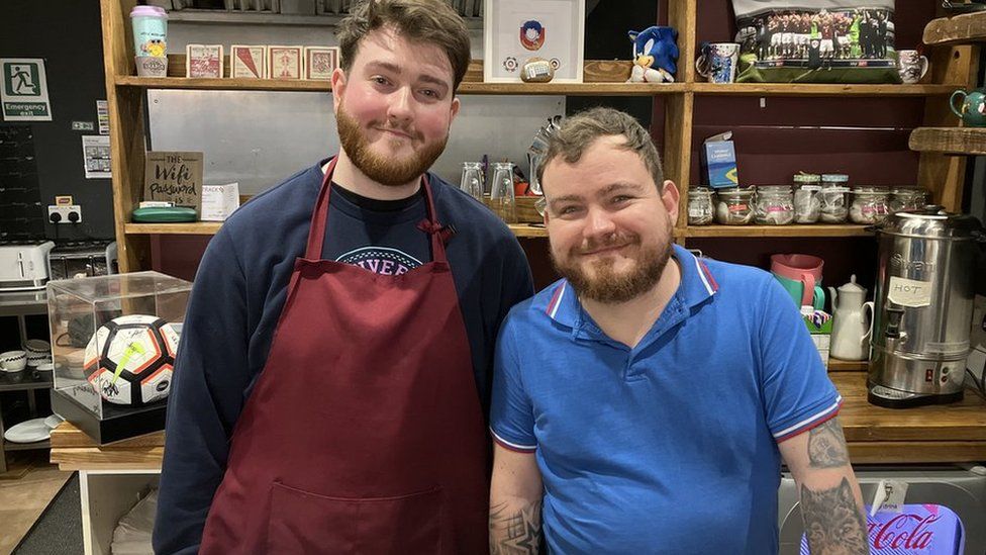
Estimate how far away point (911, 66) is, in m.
2.672
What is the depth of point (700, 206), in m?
2.664
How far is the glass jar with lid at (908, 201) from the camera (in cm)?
272.9
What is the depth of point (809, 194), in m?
2.707
